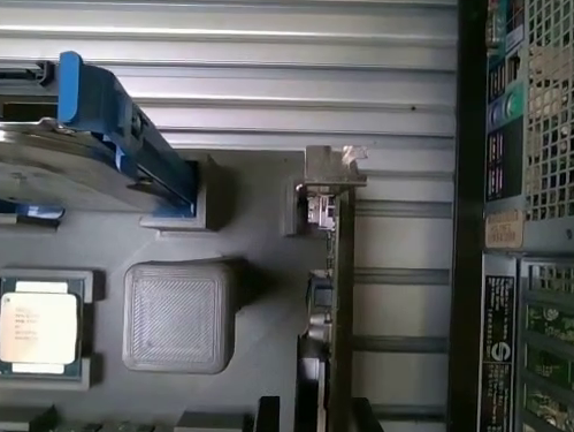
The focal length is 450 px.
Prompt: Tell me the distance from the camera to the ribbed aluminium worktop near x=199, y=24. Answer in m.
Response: 0.274 m.

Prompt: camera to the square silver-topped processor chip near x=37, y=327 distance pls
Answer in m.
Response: 0.235 m.

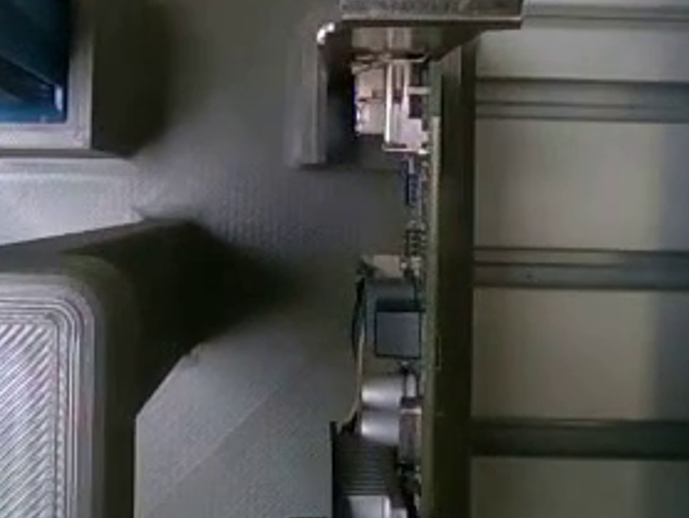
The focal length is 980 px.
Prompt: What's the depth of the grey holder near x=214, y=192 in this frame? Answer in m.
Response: 0.218 m.

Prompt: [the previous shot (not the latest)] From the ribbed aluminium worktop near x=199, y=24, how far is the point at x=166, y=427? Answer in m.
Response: 0.233 m.

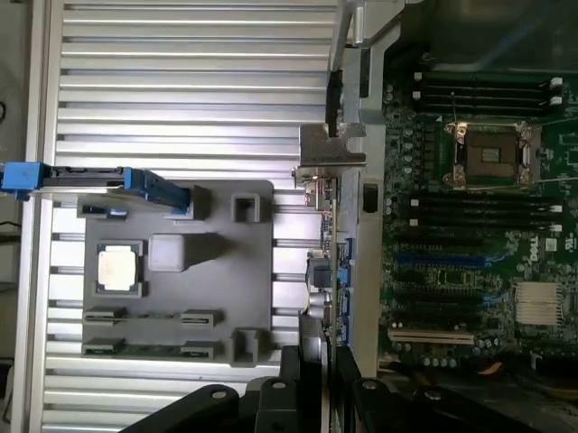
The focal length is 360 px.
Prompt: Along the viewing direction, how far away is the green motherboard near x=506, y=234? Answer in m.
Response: 0.381 m.

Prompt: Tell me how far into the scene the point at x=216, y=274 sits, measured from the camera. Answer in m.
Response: 0.402 m.

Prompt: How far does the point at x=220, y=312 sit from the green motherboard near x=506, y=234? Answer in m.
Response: 0.324 m.

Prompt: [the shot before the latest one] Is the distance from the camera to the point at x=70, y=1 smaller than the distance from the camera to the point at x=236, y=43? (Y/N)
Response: Y.

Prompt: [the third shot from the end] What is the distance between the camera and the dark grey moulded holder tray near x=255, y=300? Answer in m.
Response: 0.253 m.

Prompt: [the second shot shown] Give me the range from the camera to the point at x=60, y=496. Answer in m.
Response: 0.080 m.

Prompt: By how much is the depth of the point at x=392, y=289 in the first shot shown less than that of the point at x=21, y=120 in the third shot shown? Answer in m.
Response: 0.199 m.

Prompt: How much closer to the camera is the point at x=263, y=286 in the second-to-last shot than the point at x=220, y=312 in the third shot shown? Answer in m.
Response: 0.181 m.

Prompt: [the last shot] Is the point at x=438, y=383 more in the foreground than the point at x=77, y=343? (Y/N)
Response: Y.

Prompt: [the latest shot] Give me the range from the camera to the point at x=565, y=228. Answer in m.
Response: 0.380 m.

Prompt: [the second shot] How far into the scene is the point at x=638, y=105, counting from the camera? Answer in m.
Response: 0.226 m.

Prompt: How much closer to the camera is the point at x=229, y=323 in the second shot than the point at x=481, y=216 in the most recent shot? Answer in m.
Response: 0.162 m.

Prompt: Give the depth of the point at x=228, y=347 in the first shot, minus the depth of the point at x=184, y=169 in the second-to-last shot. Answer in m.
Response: -0.100 m.

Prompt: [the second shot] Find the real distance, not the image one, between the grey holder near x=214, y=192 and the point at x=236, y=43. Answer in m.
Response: 0.034 m.

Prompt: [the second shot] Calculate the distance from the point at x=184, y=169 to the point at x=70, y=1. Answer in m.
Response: 0.052 m.

